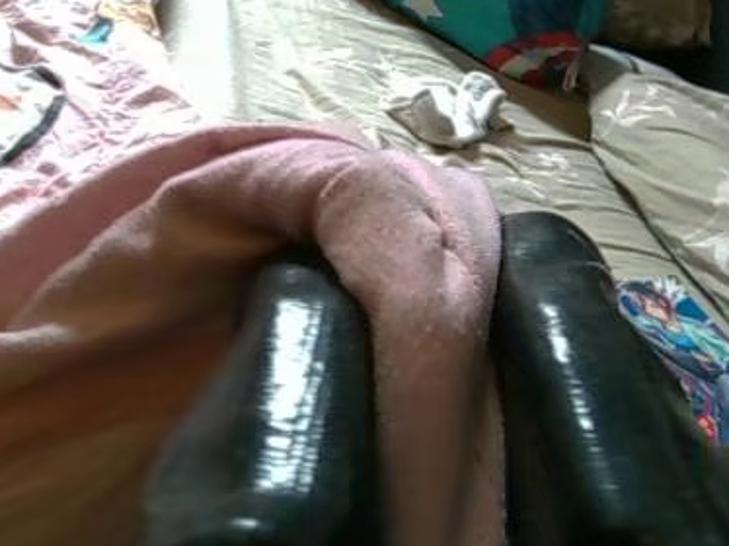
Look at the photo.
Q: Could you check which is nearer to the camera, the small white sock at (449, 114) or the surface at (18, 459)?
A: surface at (18, 459)
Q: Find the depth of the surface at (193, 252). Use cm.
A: 9.0
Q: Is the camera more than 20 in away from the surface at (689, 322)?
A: yes
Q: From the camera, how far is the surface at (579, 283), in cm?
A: 7.6
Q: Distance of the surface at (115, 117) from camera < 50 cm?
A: no
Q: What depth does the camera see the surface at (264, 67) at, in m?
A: 0.897
